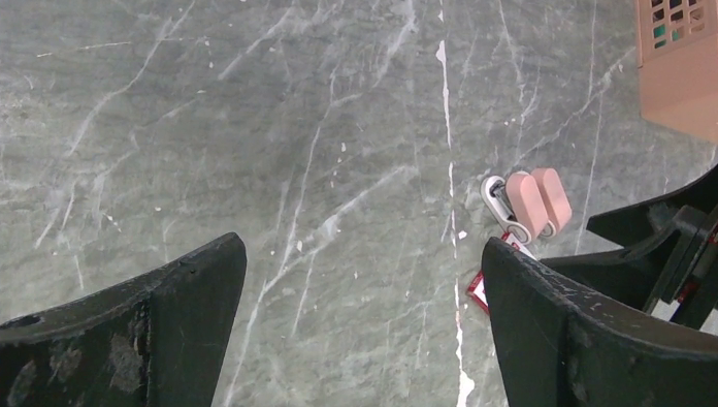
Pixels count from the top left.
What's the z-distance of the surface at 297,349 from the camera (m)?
0.315
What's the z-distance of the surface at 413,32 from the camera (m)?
0.386
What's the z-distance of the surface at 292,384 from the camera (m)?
0.311
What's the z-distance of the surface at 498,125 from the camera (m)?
0.416
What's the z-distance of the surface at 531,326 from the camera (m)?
0.099
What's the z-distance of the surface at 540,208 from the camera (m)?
0.374
